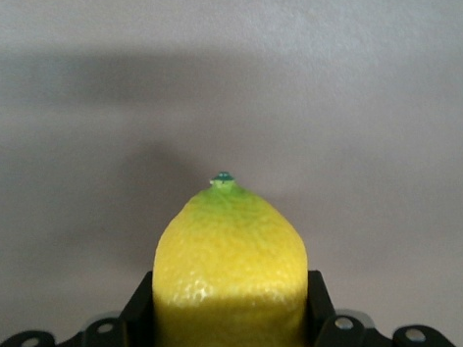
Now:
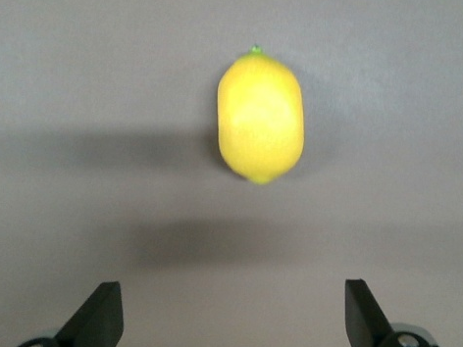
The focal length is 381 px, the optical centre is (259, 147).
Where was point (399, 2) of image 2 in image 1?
out of view
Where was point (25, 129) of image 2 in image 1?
[55, 197]
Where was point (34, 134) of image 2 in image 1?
[66, 202]
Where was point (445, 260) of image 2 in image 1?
out of view
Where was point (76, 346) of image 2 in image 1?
on the gripper
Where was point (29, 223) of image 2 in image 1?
[69, 300]
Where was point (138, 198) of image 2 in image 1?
hidden
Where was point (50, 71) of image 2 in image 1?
[80, 125]
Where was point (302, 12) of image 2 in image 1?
[401, 44]
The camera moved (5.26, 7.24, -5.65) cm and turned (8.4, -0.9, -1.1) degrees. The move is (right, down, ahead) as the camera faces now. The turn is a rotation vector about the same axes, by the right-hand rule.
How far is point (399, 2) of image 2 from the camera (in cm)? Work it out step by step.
In image 1: out of view, so can't triangulate
Depth by eye ≈ 27.3 cm
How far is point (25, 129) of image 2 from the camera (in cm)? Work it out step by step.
In image 1: (55, 197)
Lens distortion: small
Corrected for the turn = (55, 197) rotated by (-8.4, 0.9, 1.1) degrees = (55, 251)
Disparity in y = 251 - 129 = 122 px
Pixels from centre = 251 - 147 = 104 px
Depth = (focal length * move down - pixels from centre * move ahead) / disparity = (381 * 7.24 - 104 * (-5.65)) / 122 = (2758.44 - (-587.6)) / 122 = 3346.04 / 122 = 27.4 cm
